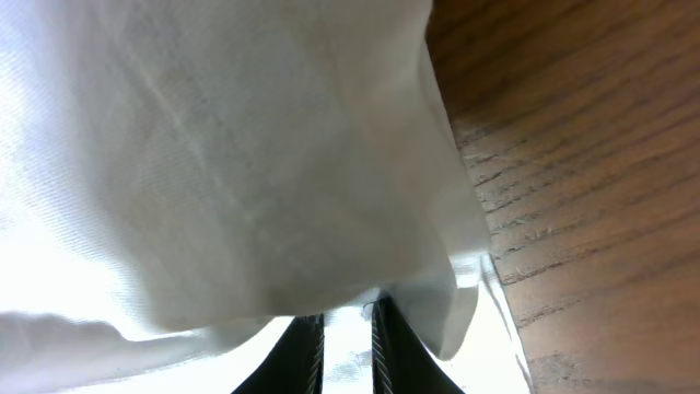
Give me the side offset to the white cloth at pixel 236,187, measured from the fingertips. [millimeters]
left by 23 millimeters
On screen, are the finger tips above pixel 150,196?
no
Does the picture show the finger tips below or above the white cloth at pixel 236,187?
below
